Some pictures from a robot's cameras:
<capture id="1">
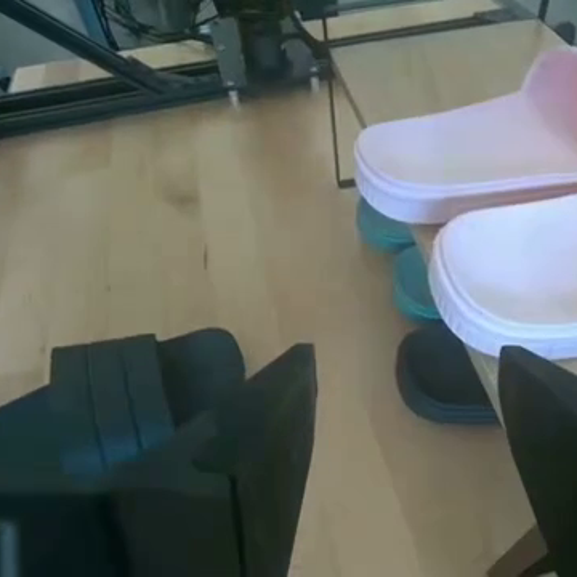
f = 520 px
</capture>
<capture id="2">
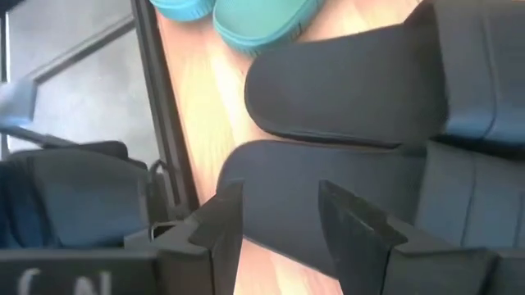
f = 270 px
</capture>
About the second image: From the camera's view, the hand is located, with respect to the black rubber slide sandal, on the left.
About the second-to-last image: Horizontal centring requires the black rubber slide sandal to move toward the left.
